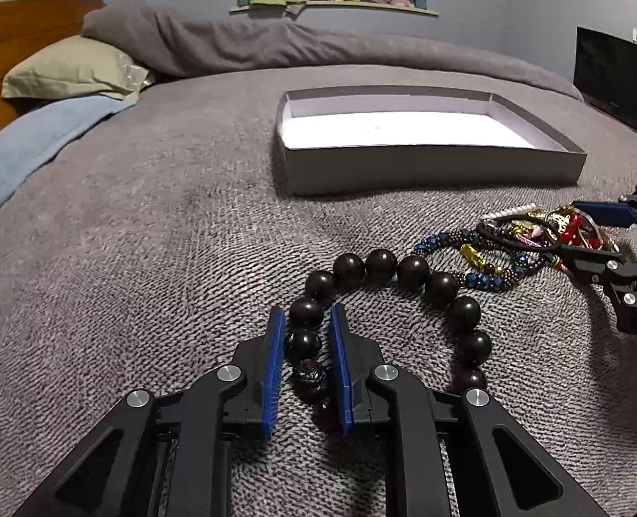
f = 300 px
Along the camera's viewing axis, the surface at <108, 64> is 55.5 cm out.
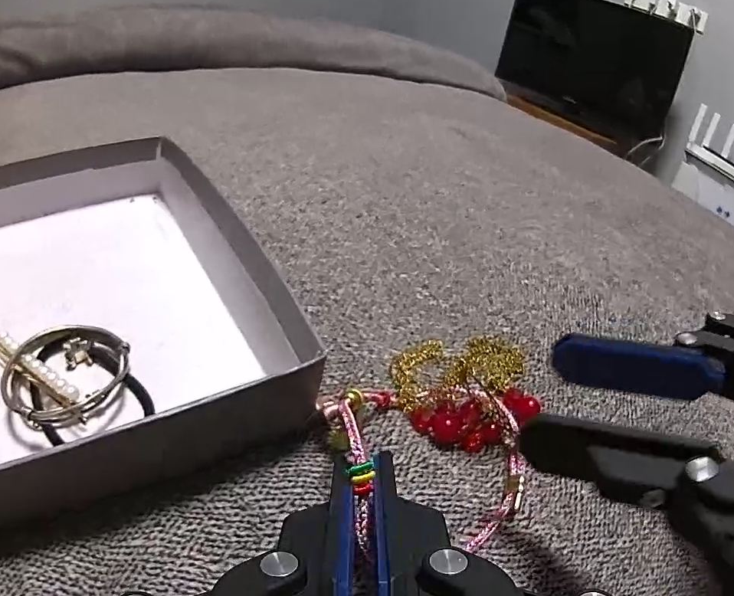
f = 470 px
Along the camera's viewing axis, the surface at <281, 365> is 15.6 cm out.
